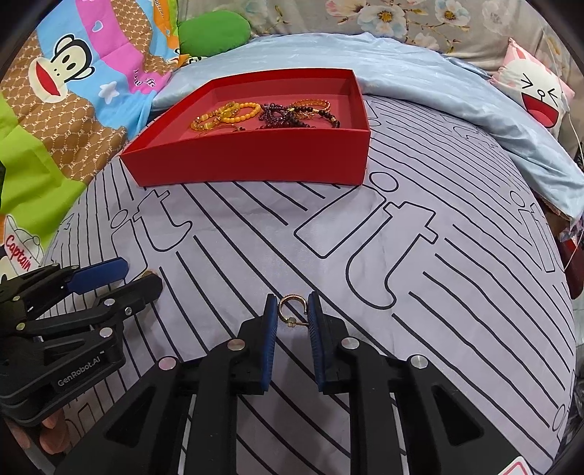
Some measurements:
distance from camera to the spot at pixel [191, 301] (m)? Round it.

~0.13 m

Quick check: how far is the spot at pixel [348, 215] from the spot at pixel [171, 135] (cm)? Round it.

~25 cm

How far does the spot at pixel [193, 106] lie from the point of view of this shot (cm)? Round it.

~27 cm

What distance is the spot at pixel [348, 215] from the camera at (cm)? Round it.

~16 cm

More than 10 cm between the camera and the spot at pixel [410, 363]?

no

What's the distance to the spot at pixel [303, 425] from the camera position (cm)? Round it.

~9 cm

